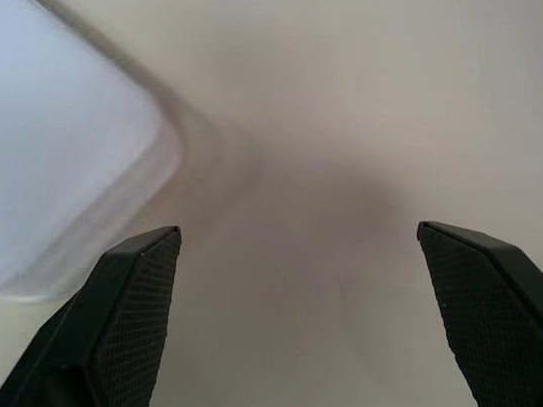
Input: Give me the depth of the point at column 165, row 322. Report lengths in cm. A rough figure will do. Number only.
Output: 9
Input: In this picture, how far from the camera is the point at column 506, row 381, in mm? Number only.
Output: 68
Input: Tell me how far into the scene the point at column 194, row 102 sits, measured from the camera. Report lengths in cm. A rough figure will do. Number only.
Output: 14
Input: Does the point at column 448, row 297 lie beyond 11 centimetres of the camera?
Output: Nope
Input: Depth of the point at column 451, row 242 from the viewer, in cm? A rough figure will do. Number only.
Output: 9
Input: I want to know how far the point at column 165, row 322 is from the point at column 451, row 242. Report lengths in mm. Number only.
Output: 66
